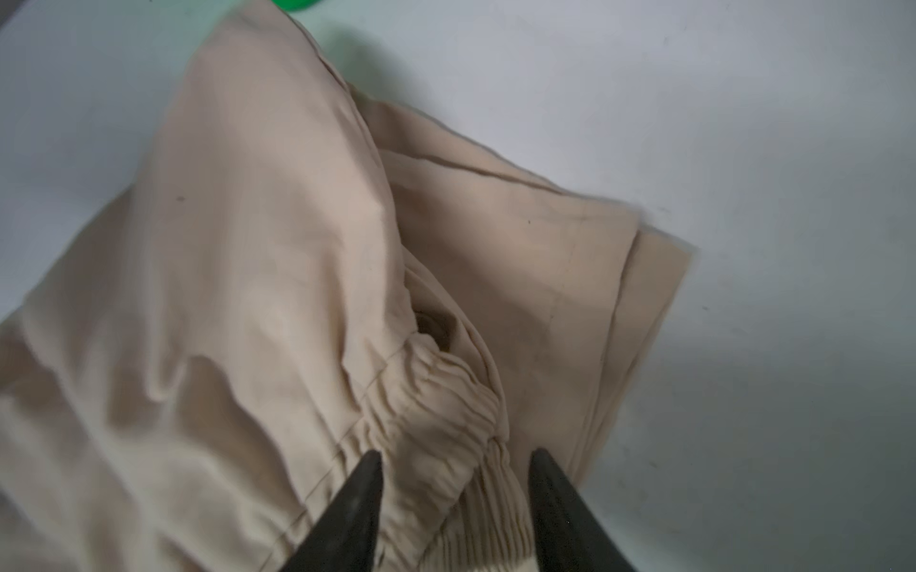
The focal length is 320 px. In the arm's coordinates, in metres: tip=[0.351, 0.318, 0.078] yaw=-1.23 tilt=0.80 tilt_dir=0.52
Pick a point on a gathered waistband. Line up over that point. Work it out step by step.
Gathered waistband: pixel (446, 396)
Where the gripper would land: (457, 459)
Offset right in the image ~ -0.002 m
Offset up in the image ~ 0.018 m
Image right, in the arm's axes = (cos(yaw), sin(yaw)) = (cos(-1.23), sin(-1.23)) = (0.334, -0.942)
Image up, in the arm's axes = (-sin(yaw), cos(yaw)) = (0.942, 0.334)
Move = offset right * image right + offset up * image up = -0.002 * (0.334, -0.942) + 0.018 * (0.942, 0.334) = (0.016, 0.008) m
New position = tip + move = (0.351, 0.318) + (0.016, 0.008) = (0.367, 0.326) m
Distance to move = sqrt(0.016**2 + 0.008**2) = 0.018 m
Lined up to begin with (within 0.02 m)? 0.018 < 0.02, so yes
